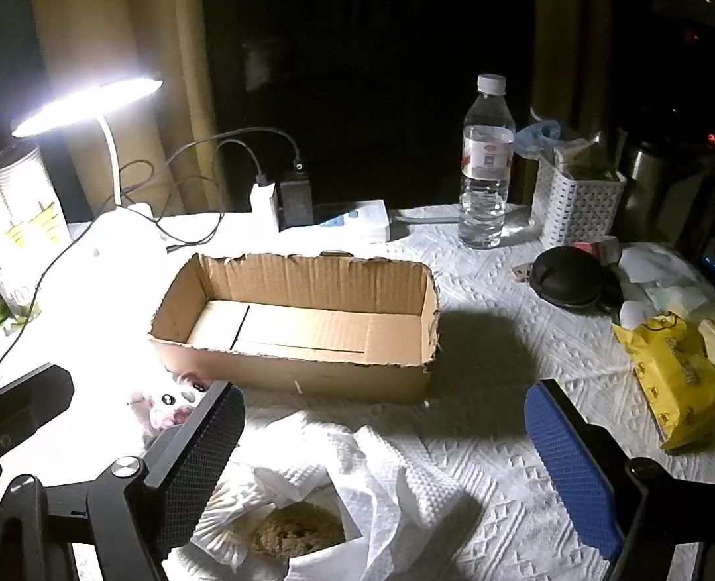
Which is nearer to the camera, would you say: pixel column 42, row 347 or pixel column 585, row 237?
pixel column 42, row 347

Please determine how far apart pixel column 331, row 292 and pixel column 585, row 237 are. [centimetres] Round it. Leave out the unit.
35

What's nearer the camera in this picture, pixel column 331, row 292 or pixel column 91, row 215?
pixel column 331, row 292

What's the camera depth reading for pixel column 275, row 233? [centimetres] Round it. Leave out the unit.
53

